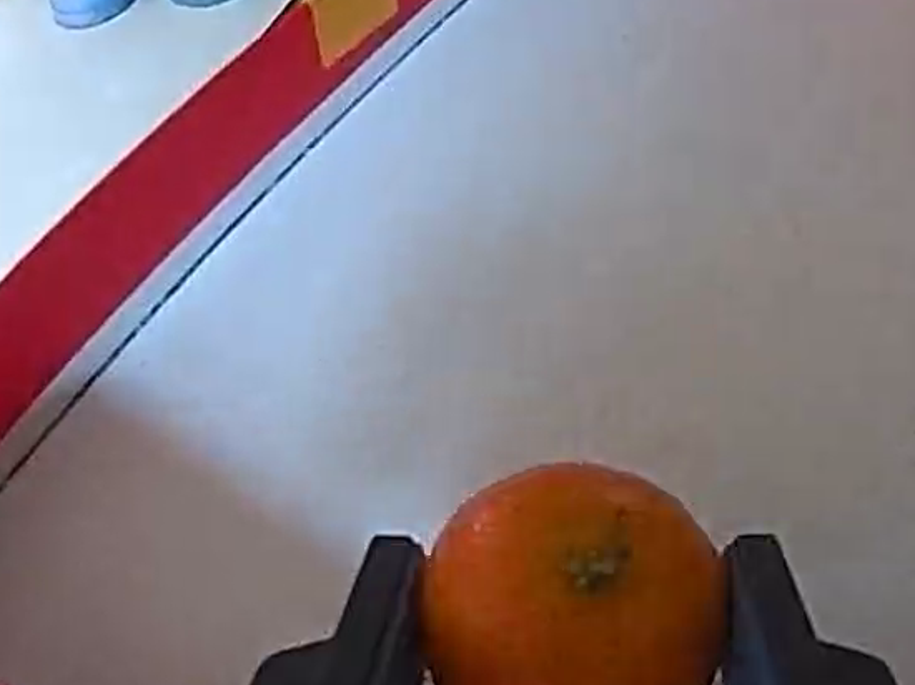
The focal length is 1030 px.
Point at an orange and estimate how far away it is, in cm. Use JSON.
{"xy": [573, 594], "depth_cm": 10.1}
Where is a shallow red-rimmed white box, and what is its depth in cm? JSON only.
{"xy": [721, 150], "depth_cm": 19.4}
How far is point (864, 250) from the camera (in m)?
0.181
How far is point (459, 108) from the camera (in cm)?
19.7
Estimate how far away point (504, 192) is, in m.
0.184
